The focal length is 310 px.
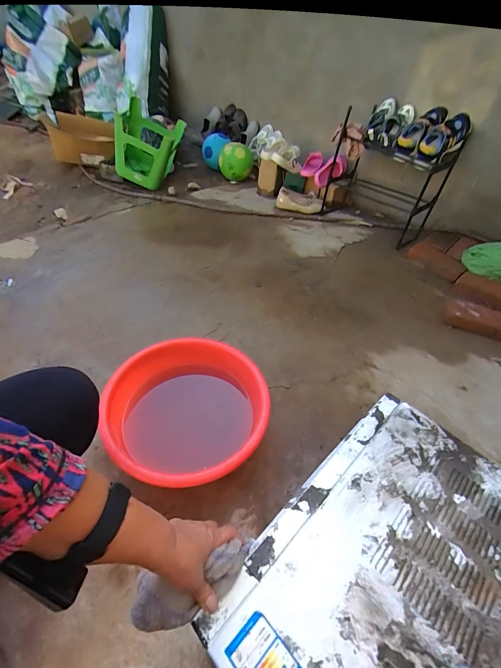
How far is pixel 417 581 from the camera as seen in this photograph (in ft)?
1.22

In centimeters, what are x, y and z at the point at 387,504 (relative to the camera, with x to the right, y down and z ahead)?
(18.8, 23.4, 43.1)

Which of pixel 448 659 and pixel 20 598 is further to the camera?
pixel 20 598

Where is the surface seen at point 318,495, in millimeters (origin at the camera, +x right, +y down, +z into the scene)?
(94, 224, 434)

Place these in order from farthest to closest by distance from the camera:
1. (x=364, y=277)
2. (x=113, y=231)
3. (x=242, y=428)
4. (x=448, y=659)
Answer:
(x=113, y=231)
(x=364, y=277)
(x=242, y=428)
(x=448, y=659)

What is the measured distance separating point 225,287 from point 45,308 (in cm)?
56.8

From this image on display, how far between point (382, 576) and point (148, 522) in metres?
0.29

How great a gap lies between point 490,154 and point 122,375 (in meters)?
1.61

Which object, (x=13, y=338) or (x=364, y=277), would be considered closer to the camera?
(x=13, y=338)

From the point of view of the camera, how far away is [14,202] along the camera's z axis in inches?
53.92

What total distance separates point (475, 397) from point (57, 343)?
1163 mm

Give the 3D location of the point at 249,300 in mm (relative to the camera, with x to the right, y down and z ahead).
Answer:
(-3, -117, 1095)

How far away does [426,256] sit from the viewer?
1380 millimetres

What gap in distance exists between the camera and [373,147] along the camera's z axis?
1476 mm

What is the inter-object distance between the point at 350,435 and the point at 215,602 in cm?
28.9

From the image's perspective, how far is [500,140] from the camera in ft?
4.03

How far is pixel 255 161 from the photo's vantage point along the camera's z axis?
1922 millimetres

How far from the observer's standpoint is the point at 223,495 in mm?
677

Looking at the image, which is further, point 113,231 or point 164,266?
point 113,231

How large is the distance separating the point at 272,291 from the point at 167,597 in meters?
0.92

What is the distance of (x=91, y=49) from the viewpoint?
184.2cm

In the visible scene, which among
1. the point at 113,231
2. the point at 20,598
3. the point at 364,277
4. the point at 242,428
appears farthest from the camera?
the point at 113,231

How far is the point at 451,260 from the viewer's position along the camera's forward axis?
1.34 m
